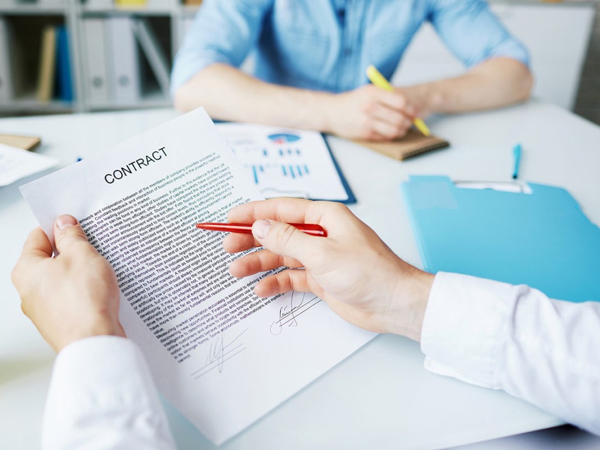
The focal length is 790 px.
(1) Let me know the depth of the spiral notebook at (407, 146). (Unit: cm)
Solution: I'd say 105 cm.
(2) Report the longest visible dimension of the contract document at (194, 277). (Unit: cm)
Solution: 26 cm.
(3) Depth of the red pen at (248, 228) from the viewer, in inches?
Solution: 27 in, roughly.
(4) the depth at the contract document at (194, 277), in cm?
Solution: 68 cm.
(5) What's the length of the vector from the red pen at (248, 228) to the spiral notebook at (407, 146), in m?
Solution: They're about 0.41 m apart.
